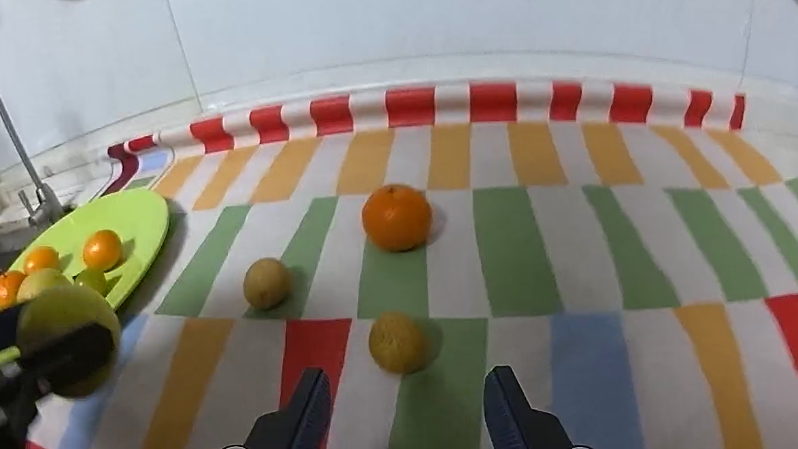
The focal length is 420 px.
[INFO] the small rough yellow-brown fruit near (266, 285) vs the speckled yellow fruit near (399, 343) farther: the small rough yellow-brown fruit
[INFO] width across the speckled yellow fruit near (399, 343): 0.025 m
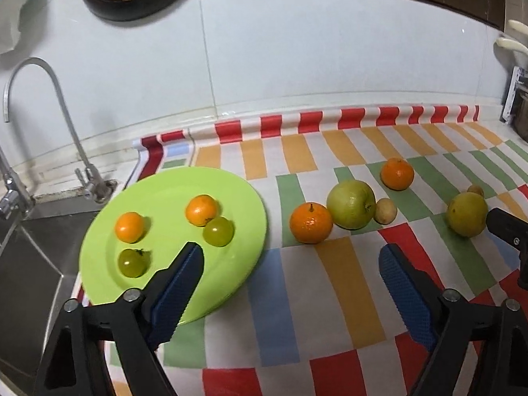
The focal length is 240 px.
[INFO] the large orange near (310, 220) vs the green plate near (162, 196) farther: the green plate
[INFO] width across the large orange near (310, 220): 0.039 m
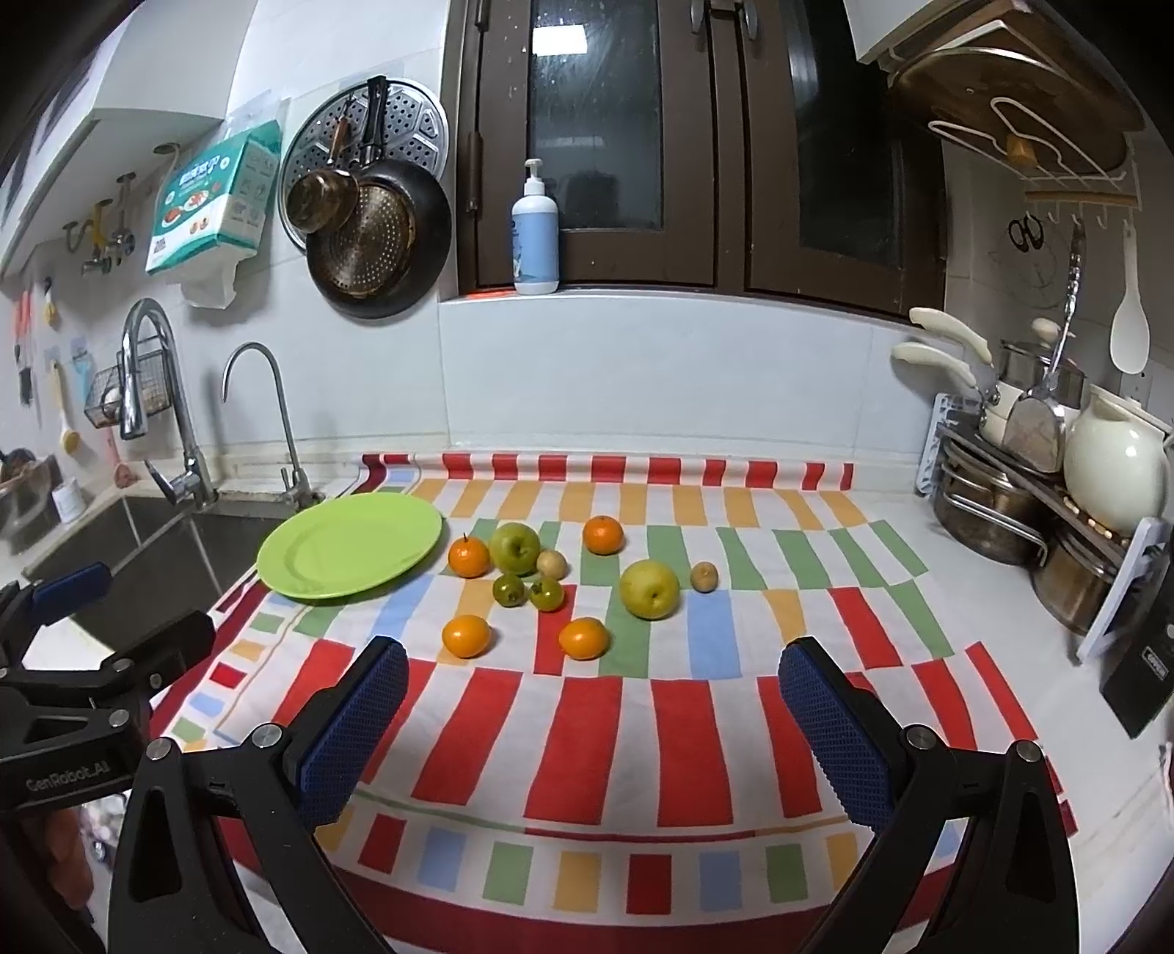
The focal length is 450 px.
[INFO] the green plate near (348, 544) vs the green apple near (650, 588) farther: the green plate
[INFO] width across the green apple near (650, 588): 0.048 m
